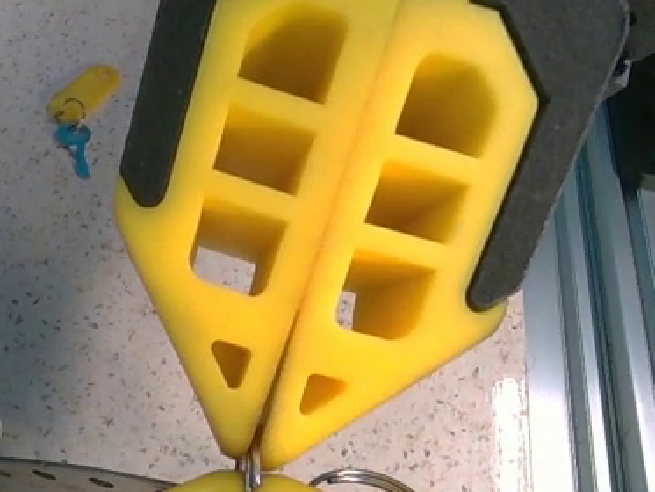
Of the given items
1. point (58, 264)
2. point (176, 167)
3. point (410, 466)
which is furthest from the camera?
point (58, 264)

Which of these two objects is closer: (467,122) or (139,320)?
(467,122)

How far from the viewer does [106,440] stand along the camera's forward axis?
0.884 feet

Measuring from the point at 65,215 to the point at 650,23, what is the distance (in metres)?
0.279

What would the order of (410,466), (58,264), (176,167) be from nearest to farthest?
(176,167), (410,466), (58,264)

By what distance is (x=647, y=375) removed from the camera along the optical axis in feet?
1.055

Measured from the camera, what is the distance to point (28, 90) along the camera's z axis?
0.370 meters

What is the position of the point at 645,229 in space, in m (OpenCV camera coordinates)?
(0.160, -0.008, 0.368)

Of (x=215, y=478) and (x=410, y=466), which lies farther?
(x=410, y=466)

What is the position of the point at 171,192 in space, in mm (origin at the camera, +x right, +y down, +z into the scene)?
(-19, -6, 80)

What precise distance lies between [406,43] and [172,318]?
0.043 meters

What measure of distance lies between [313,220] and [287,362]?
0.73 inches

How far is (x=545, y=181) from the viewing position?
87 millimetres

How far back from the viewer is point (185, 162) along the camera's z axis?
8.0cm

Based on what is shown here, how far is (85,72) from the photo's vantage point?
0.379 metres

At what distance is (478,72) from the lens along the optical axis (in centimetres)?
8.3

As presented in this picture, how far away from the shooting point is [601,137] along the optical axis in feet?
1.310

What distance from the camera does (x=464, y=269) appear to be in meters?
0.087

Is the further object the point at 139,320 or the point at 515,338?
the point at 515,338

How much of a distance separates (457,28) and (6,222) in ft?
0.968

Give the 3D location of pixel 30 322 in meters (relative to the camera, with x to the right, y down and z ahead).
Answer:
(-0.133, 0.034, 0.293)

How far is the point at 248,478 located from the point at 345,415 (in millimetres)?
15
